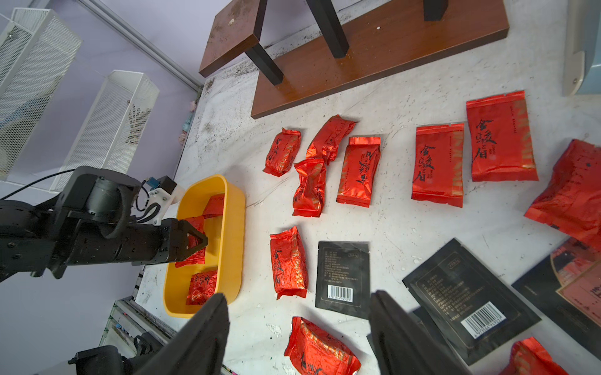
Are the gripper fingertips closer than 50 centimeters to the red tea bag at x=362, y=155? Reply YES or NO.
=> YES.
Am I supposed to move up or down in my camera frame to point at the red sachet at x=497, y=115? Use a full sentence.
=> In the wrist camera image, pointing straight at the red sachet at x=497, y=115 requires the gripper to move up.
Would the hand remain short of the shallow yellow plastic storage box at x=224, y=228 following a 11 centimeters forward move along its axis? Reply YES or NO.
=> YES.
Tool tip moves 10 centimeters along its heading. Still short of the red sachet at x=497, y=115 afterwards? Reply YES or NO.
=> YES.
Tell me if the shallow yellow plastic storage box at x=224, y=228 is further right than the fingers. Reply YES or NO.
=> NO.
